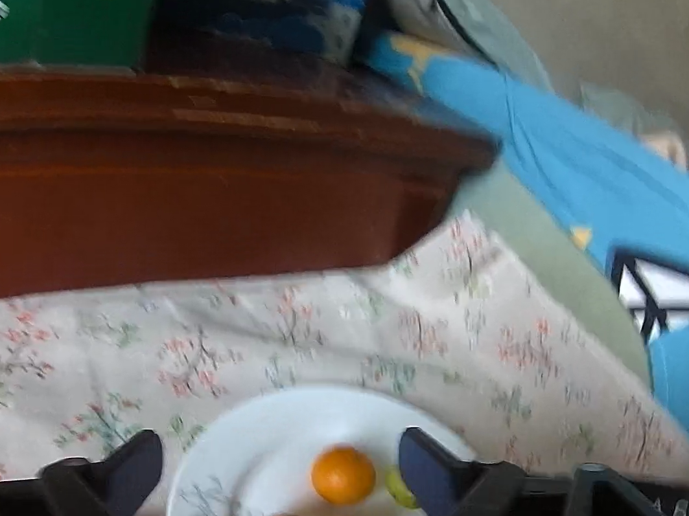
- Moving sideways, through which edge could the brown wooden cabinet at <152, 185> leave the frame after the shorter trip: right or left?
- left
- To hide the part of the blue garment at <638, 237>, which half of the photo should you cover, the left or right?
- right
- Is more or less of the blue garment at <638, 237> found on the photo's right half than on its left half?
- more
